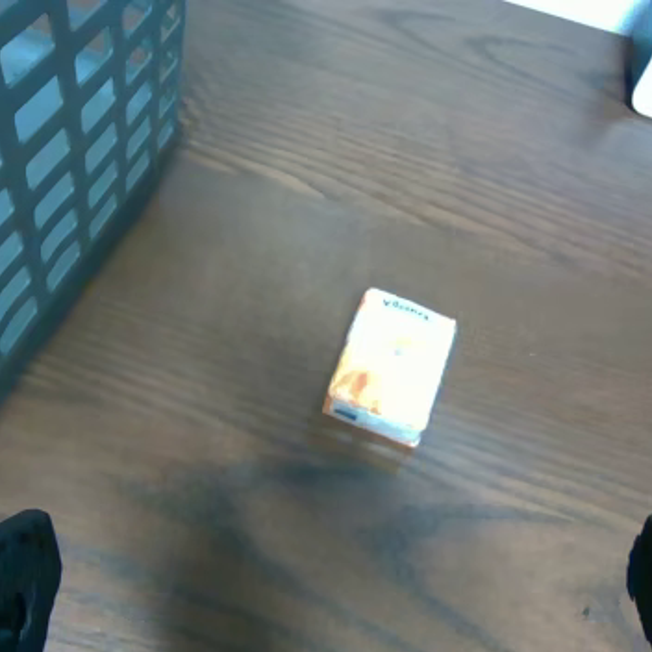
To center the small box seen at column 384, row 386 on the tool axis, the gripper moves 2.1 cm right and 8.5 cm down.
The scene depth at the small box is 30.4 cm.
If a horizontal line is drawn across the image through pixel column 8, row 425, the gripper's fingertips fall below it.
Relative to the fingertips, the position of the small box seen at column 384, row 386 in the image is higher.
